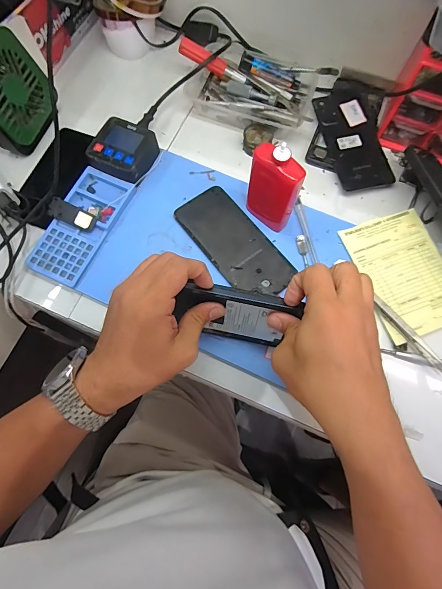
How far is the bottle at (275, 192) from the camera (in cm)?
37.1
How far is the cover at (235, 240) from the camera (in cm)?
40.6
